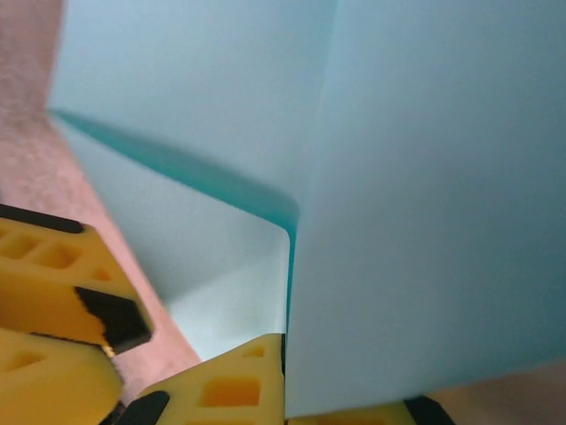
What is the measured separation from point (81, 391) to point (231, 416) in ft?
0.115

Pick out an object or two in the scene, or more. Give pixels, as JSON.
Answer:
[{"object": "paper plane", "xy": [431, 177]}]

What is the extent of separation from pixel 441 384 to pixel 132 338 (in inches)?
3.06

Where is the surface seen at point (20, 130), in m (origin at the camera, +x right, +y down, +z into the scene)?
(-0.201, -0.063, 0.274)

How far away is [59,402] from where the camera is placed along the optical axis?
0.068m

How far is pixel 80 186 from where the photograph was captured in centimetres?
21.5

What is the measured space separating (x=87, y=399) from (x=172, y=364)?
0.501ft

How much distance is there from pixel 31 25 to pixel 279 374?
201mm

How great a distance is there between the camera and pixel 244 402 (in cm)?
6.8

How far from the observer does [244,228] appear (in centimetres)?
11.1

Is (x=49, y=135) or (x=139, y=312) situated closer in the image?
(x=139, y=312)

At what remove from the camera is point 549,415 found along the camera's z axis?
0.062 meters

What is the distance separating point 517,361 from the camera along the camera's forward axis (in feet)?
0.188

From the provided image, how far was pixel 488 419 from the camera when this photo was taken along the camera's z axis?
2.80 inches

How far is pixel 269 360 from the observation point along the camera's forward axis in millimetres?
74

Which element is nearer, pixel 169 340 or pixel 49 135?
pixel 169 340

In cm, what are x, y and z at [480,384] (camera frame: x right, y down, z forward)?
(3.9, 3.4, 6.9)

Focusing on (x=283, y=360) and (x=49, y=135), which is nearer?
(x=283, y=360)
